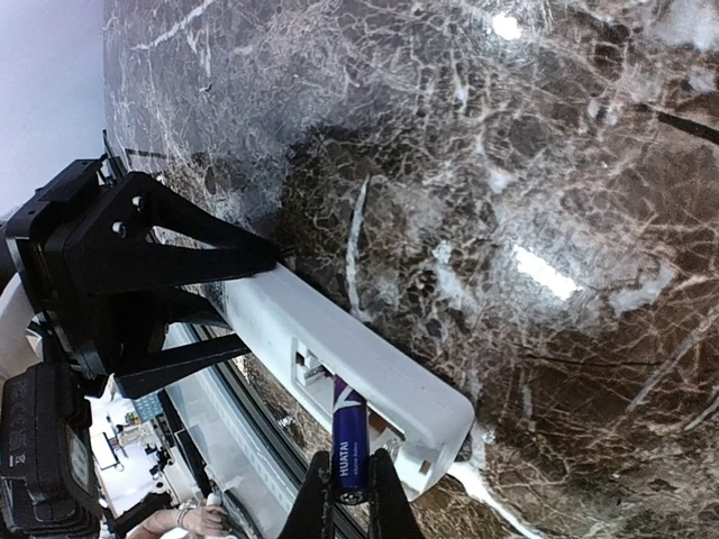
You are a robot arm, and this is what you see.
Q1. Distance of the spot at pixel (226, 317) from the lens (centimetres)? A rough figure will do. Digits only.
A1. 17

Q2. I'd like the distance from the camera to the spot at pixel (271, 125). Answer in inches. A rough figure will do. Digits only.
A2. 5

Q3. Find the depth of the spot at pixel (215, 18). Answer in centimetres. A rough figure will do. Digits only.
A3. 15

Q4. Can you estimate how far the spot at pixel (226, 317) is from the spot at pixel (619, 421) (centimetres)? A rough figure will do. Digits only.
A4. 16

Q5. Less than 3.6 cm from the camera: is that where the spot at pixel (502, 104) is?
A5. No

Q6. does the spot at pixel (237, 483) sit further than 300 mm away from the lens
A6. Yes

